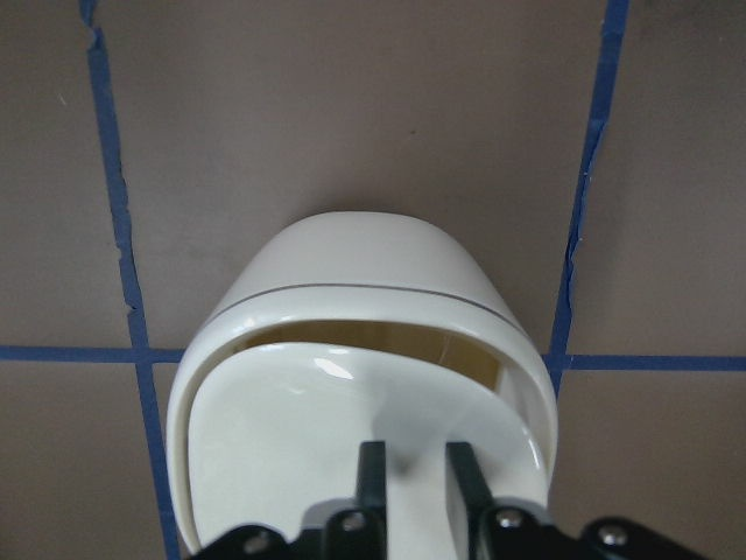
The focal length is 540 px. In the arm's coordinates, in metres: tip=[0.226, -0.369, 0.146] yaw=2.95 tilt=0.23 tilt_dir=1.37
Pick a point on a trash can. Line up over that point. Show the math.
Trash can: pixel (363, 281)
Going straight down, the gripper lands at: (415, 466)
Error right in the picture ~ -0.015 m
Error up in the picture ~ 0.053 m
Picture right, in the arm's axes = (cos(yaw), sin(yaw)) = (cos(2.95), sin(2.95)) = (-0.982, 0.190)
Picture up, in the arm's axes = (-sin(yaw), cos(yaw)) = (-0.190, -0.982)
Move = error right * picture right + error up * picture up = -0.015 * (-0.982, 0.190) + 0.053 * (-0.190, -0.982) = (0.005, -0.055) m
Target = tip + move = (0.226, -0.369) + (0.005, -0.055) = (0.231, -0.424) m
Distance to move = sqrt(0.005**2 + (-0.055)**2) = 0.055 m
Lined up already (within 0.02 m)? 0.055 >= 0.02, so no
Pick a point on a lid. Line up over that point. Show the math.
Lid: pixel (293, 433)
Going straight down, the gripper lands at: (415, 466)
Error right in the picture ~ -0.037 m
Error up in the picture ~ 0.011 m
Picture right, in the arm's axes = (cos(yaw), sin(yaw)) = (cos(2.95), sin(2.95)) = (-0.982, 0.190)
Picture up, in the arm's axes = (-sin(yaw), cos(yaw)) = (-0.190, -0.982)
Move = error right * picture right + error up * picture up = -0.037 * (-0.982, 0.190) + 0.011 * (-0.190, -0.982) = (0.034, -0.018) m
Target = tip + move = (0.226, -0.369) + (0.034, -0.018) = (0.260, -0.387) m
Distance to move = sqrt(0.034**2 + (-0.018)**2) = 0.038 m
Lined up already (within 0.02 m)? 0.038 >= 0.02, so no
